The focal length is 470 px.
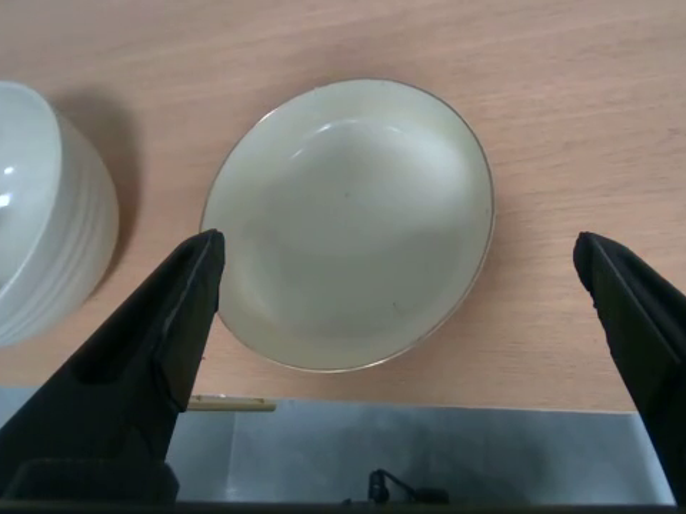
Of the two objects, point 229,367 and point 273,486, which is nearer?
point 229,367

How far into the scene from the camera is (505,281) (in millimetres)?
208

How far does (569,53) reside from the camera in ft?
0.726

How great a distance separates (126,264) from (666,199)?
289mm

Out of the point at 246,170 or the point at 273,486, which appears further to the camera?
the point at 273,486

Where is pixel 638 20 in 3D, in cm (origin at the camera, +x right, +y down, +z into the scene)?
(14.1, -11.3, 21.4)

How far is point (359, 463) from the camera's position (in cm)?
95.0

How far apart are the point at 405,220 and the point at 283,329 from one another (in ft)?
0.255

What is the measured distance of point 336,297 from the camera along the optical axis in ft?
0.745

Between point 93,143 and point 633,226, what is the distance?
12.80 inches

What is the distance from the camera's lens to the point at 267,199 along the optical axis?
246 mm

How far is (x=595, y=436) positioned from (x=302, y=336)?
836mm

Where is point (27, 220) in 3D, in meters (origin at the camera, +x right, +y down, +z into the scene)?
(-0.198, -0.023, 0.300)

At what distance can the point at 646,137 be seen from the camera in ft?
0.656

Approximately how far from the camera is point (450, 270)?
20.5cm

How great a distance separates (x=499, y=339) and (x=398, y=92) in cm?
12.5

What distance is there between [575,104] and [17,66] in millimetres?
394

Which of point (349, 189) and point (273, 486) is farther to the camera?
point (273, 486)

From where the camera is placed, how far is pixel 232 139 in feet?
0.931

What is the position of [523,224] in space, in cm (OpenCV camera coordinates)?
(8.3, -1.5, 21.1)

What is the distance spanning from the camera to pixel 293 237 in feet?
0.790
